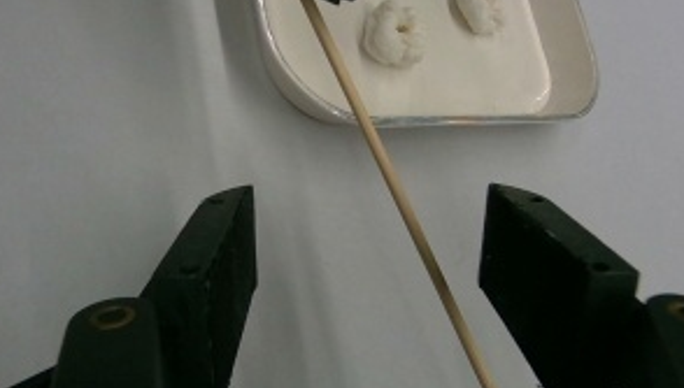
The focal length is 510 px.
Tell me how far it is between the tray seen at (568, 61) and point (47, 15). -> It comes to 19.3 centimetres.
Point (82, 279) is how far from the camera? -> It's about 11.1 centimetres away.
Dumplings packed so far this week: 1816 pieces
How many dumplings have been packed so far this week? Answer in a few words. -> 1816 pieces
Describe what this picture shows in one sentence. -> A gripper's two dark jaws are over a pale surface, with a thin wooden stick slanting between them and up over a whitish tray holding small white lumps.
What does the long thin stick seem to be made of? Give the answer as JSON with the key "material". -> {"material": "wood"}
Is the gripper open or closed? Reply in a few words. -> It is open.
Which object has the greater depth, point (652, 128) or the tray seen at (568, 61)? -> Point (652, 128) lies farther out.
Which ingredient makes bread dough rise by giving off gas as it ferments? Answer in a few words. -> Yeast
